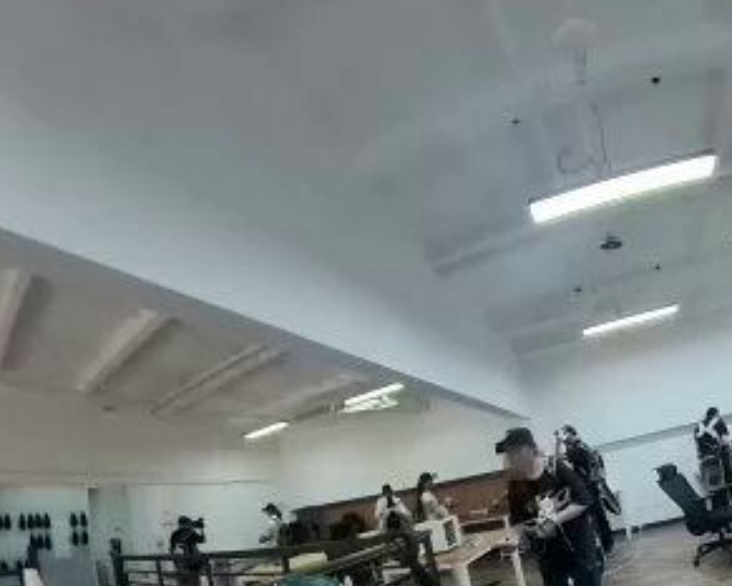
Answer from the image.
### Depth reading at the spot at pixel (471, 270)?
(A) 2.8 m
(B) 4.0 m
B

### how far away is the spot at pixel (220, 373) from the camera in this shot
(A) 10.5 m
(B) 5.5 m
B

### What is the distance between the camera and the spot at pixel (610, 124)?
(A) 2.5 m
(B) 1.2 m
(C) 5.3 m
A

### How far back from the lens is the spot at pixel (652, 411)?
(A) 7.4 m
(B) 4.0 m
B

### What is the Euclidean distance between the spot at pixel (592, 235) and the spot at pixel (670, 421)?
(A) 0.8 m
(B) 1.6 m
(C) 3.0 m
C

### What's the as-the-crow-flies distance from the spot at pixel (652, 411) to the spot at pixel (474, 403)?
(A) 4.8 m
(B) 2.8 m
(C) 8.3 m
B

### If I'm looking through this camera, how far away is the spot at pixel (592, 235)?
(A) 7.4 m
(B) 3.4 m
B

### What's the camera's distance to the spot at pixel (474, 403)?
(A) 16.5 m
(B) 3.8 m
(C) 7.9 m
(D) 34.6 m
B

